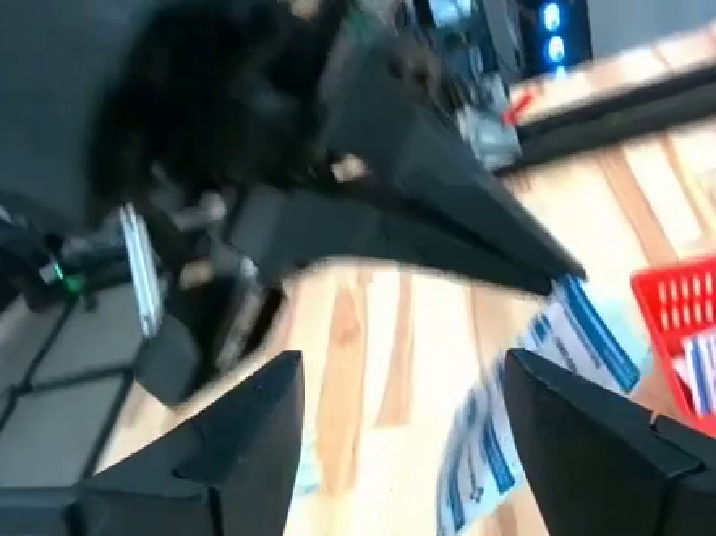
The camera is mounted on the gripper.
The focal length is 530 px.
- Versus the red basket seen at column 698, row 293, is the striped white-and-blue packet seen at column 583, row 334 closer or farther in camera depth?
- closer
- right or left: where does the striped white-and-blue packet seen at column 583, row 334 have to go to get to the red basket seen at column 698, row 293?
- right
